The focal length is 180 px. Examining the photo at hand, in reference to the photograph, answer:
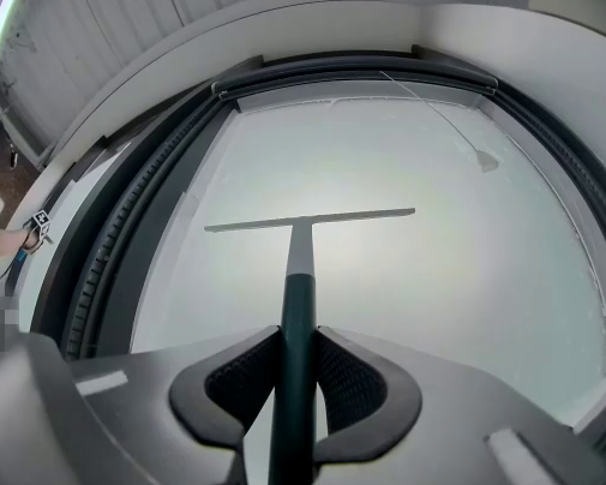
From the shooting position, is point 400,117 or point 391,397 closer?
point 391,397

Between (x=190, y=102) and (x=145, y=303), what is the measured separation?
0.433 meters

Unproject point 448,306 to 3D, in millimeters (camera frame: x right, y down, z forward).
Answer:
(142, 62, 143)

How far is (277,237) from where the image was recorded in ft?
0.709

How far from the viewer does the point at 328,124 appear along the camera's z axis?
1.133 feet

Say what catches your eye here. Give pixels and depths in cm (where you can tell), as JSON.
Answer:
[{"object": "squeegee", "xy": [300, 256], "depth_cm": 13.2}, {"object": "frosted window glass", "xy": [423, 289]}]

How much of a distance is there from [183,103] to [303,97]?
11.83 inches

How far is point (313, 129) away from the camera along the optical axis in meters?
0.341

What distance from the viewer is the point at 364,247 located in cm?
19.1

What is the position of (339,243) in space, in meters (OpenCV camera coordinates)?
(0.040, 0.001, 0.199)

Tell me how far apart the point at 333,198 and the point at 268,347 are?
7.61 inches

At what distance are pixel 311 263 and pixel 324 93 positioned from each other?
493mm

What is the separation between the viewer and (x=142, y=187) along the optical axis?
8.22 inches

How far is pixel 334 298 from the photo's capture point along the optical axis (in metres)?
0.169

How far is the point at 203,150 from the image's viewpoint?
33.3cm

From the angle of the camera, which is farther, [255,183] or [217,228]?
[255,183]

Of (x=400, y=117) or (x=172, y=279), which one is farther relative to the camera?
(x=400, y=117)

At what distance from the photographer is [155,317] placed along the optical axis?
0.600 ft
